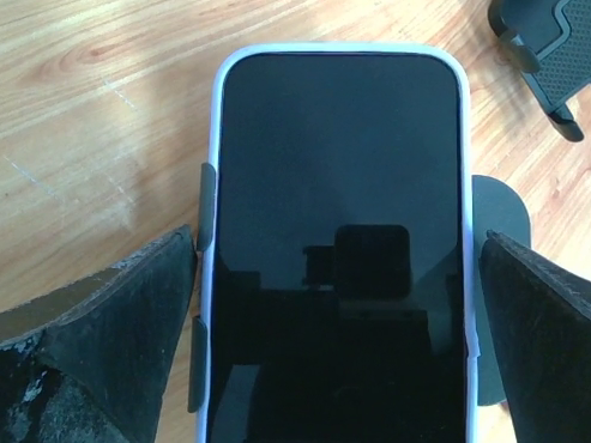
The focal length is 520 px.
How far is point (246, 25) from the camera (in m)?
0.19
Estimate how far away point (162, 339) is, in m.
0.12
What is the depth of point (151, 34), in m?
0.17
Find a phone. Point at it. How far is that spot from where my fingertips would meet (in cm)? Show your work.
Where the fingertips would meet: pixel (337, 240), depth: about 14.9 cm
Phone: pixel (338, 264), depth: about 13.2 cm
Ahead = object depth - fingertip depth = 13.2 - 14.9 = -1.7 cm
Right of the fingertips: about 0.0 cm
Down from the fingertips: about 0.4 cm
Distance = sqrt(ahead^2 + right^2 + down^2) = sqrt((-1.7)^2 + 0.0^2 + 0.4^2) = 1.7 cm
